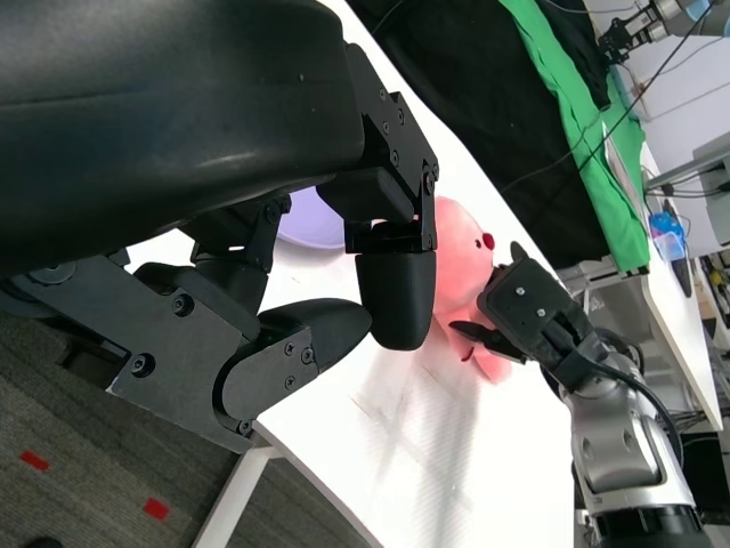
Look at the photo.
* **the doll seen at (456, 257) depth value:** 43.0 centimetres
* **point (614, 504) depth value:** 30.5 centimetres
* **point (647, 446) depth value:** 30.1 centimetres
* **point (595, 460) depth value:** 31.7 centimetres
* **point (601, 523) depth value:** 30.8 centimetres
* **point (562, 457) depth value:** 64.9 centimetres
